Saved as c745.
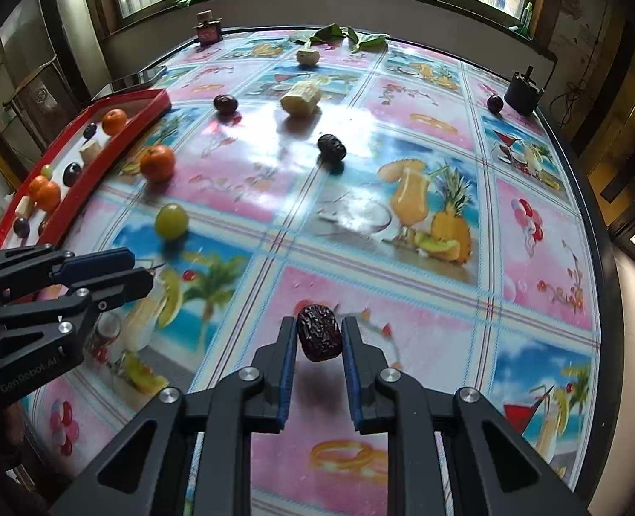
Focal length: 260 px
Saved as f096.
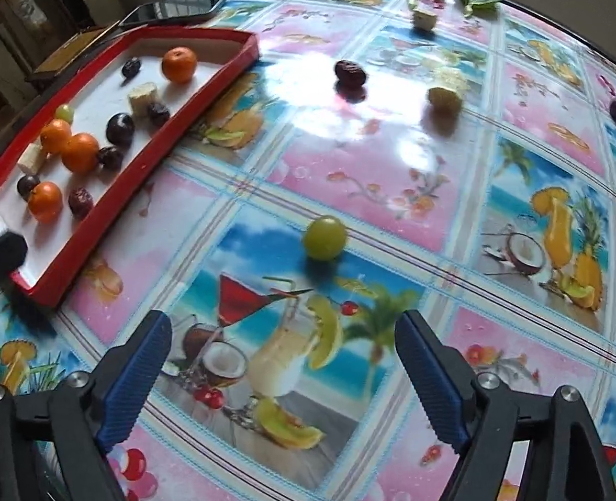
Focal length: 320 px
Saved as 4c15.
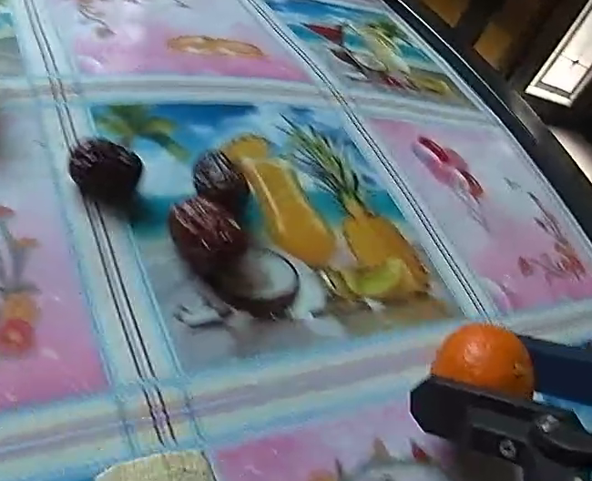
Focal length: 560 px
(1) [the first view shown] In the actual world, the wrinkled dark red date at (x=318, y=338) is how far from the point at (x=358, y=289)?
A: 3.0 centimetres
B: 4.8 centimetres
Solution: B: 4.8 centimetres
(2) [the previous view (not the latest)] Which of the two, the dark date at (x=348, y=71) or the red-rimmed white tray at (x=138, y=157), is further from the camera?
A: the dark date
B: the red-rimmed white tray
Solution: A: the dark date
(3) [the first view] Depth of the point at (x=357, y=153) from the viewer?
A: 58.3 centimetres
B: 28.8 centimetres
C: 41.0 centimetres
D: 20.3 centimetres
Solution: D: 20.3 centimetres
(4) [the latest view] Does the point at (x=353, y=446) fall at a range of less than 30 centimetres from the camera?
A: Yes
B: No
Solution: A: Yes
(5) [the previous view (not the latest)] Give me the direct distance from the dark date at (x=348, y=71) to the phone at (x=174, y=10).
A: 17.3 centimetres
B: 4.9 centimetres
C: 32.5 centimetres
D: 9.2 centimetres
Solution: C: 32.5 centimetres
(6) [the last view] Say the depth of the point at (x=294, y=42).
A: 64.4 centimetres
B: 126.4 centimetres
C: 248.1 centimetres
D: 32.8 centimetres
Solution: D: 32.8 centimetres
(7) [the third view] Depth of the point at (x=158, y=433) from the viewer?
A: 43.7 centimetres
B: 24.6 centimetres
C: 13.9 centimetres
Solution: C: 13.9 centimetres
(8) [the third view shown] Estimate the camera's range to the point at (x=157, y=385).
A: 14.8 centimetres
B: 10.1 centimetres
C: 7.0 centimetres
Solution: A: 14.8 centimetres
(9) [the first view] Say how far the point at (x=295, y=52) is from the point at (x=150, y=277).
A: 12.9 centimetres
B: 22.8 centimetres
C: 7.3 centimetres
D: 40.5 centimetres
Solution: D: 40.5 centimetres
